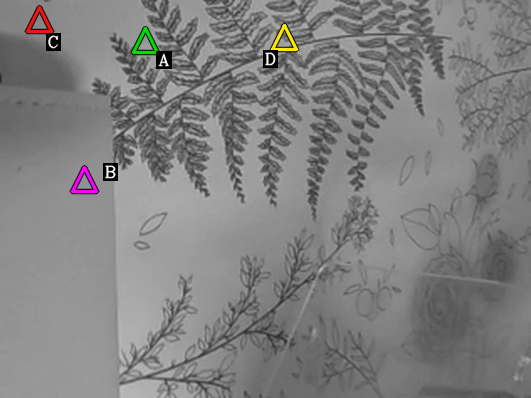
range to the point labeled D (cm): 19.4
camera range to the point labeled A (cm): 16.0
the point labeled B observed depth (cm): 13.5
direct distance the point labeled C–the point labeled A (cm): 2.8
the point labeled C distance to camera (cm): 14.0
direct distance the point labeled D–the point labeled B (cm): 8.5
